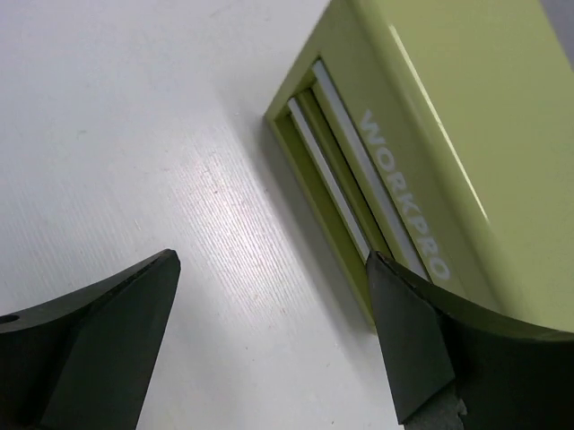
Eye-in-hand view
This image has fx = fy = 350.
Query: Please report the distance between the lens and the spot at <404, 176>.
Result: About 9.2 inches
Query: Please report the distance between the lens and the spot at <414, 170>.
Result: About 8.8 inches
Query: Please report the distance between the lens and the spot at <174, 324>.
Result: About 13.2 inches
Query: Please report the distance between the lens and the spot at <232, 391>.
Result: About 13.5 inches
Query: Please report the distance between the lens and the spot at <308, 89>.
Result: About 12.3 inches
